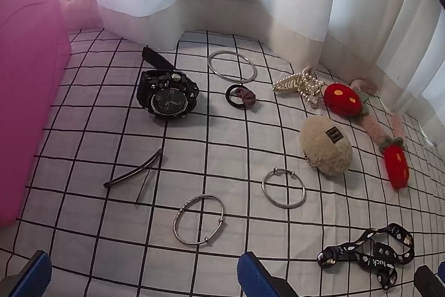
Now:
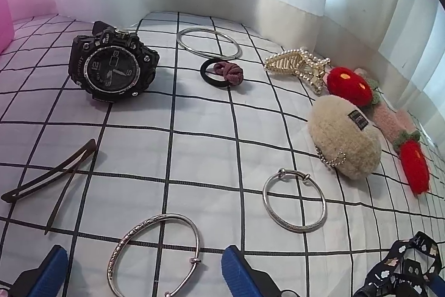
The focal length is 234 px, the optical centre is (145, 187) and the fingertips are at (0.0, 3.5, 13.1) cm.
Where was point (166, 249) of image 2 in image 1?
[205, 213]
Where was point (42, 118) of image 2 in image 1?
[119, 130]
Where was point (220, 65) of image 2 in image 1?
[239, 90]
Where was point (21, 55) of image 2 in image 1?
[85, 71]
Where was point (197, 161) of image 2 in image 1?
[223, 162]
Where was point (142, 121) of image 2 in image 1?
[188, 135]
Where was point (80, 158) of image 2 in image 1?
[153, 160]
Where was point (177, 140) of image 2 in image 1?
[210, 148]
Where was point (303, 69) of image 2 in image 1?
[303, 88]
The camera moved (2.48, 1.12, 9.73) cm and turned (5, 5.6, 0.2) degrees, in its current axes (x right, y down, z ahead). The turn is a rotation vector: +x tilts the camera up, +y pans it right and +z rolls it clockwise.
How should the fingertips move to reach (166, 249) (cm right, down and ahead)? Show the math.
Match in image 1: (205, 213)
Lens distortion: too large to triangulate
Estimated depth ≈ 12.2 cm
Right of the camera = (x - centre x) * depth / focal length = (166 - 145) * 12.2 / 234 = 1.1 cm
Down from the camera = (y - centre y) * depth / focal length = (249 - 187) * 12.2 / 234 = 3.2 cm
From the fingertips = (right, down, depth) - fingertips = (1.1, 3.2, 12.2) - (0.0, 3.5, 13.1) = (1.1, -0.3, -0.9) cm
Between the fingers? yes
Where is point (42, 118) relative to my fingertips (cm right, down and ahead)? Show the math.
Match in image 1: (119, 130)
Lens distortion: too large to triangulate
Estimated depth ≈ 16.4 cm
Right of the camera ≈ -8.0 cm
Down from the camera ≈ -5.4 cm
From the fingertips = (right, down, depth) - fingertips = (-8.0, -5.4, 16.4) - (0.0, 3.5, 13.1) = (-8.0, -8.9, 3.3) cm
Between the fingers? no
